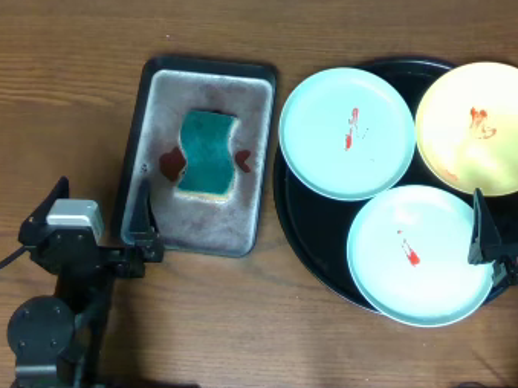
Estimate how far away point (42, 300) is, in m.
0.601
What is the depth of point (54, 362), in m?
0.579
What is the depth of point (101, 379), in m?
0.711
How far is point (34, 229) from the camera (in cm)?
69.6
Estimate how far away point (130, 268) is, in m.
0.701
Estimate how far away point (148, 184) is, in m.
0.739
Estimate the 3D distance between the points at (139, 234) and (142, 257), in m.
0.057
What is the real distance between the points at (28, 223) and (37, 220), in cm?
0.9
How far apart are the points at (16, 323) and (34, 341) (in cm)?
2.3
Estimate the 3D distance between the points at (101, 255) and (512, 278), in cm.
41.6
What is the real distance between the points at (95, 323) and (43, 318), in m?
0.085
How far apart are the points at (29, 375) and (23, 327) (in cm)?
4.0
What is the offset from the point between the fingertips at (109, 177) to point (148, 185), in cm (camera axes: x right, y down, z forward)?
4.6, 0.7, -1.6
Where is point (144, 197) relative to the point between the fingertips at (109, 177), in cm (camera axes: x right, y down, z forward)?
4.3, 1.9, -2.9
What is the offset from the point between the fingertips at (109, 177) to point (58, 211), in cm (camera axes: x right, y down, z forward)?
-5.4, 3.6, -0.1
